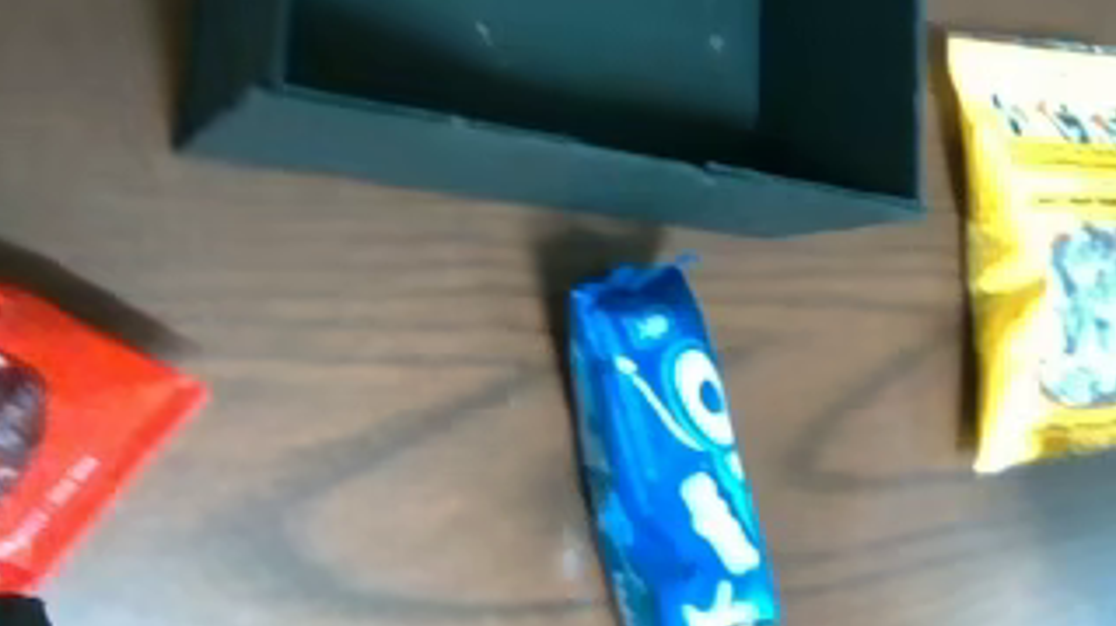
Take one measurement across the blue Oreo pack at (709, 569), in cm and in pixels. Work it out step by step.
Actual size: about 4.8 cm
Edge pixels: (613, 594), (762, 556)
Size in pixels = sqrt((762 - 613)^2 + (594 - 556)^2) = 154 px
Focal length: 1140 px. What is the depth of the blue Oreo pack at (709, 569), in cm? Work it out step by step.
Distance = focal length * actual size / size in pixels = 1140 * 4.8 / 154 = 35.5 cm
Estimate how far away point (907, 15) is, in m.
0.332
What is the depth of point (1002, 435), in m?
0.436
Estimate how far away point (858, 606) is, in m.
0.413
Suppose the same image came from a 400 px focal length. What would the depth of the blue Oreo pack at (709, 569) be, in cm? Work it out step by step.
Distance = focal length * actual size / size in pixels = 400 * 4.8 / 154 = 12.5 cm
